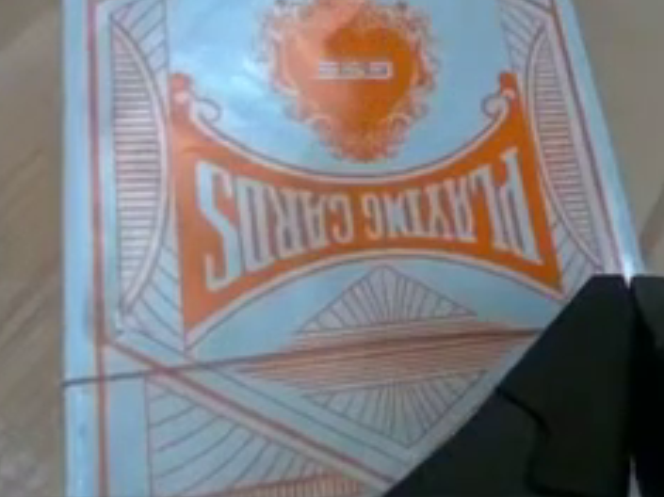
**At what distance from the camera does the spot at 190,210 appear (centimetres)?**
10.0 centimetres

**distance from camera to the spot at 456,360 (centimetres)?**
9.9 centimetres

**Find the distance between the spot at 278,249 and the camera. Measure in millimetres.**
100 millimetres

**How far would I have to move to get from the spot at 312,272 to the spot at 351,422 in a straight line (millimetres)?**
16 millimetres

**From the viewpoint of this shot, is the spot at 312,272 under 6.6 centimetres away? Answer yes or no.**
no

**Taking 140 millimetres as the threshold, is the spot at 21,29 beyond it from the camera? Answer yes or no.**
no

